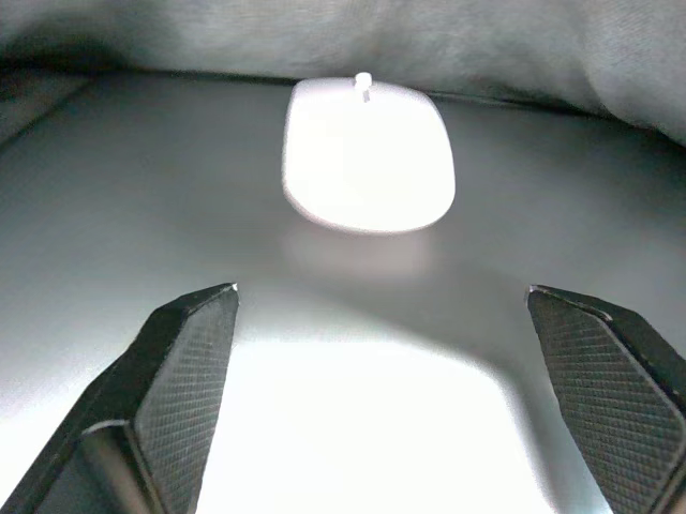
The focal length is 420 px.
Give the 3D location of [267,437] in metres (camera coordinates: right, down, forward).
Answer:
(-0.016, 0.038, 0.087)

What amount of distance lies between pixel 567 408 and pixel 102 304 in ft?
0.350

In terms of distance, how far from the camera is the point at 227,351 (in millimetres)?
87

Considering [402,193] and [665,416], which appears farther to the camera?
[402,193]

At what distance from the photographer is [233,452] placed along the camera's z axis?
0.278 ft

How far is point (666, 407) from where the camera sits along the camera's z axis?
0.057 metres

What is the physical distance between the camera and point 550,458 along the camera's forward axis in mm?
86

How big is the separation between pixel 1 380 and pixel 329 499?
73 mm

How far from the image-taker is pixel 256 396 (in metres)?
0.093

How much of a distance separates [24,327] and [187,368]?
5.7 centimetres

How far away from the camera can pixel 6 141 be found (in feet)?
0.467

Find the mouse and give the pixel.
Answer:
(368,156)

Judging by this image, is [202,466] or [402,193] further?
[402,193]

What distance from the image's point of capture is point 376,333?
0.346ft

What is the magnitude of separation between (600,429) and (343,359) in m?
0.053

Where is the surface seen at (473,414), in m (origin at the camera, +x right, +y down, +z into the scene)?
(0.029, 0.035, 0.093)

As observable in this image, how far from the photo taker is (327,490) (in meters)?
0.082

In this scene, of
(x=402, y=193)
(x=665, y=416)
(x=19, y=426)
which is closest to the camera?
(x=665, y=416)
